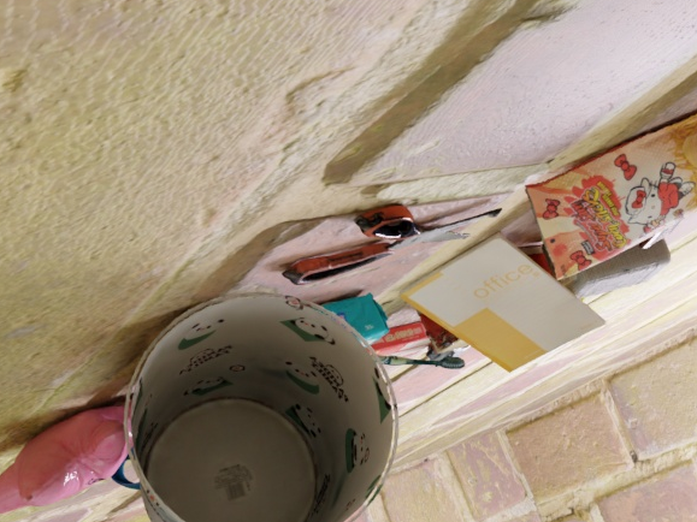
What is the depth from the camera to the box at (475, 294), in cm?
133.4
